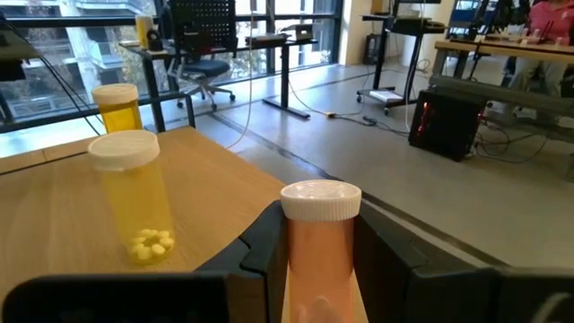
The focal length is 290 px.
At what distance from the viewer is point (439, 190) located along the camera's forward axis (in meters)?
1.98

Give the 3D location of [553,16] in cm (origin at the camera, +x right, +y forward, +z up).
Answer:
(197.3, 218.9, 110.4)

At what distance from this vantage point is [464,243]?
61.09 inches

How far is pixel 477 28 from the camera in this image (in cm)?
249.2

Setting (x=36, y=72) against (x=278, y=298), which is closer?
(x=278, y=298)

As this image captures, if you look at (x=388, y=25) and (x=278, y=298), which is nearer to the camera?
(x=278, y=298)

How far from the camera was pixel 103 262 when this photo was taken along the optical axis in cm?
14.3

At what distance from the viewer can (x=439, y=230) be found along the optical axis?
1.64m

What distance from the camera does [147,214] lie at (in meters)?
0.13

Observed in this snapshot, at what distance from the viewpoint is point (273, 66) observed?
419.6 centimetres

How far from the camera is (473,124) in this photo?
217.9cm

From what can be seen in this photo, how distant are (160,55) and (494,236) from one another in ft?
7.59

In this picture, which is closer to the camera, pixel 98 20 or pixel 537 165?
pixel 537 165

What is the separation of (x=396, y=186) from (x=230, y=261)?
2.10 m

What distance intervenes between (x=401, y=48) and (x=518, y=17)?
2.28 metres

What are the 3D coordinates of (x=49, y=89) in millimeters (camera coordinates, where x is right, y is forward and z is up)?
(-2347, 2776, 705)

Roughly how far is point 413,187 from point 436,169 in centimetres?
37.3
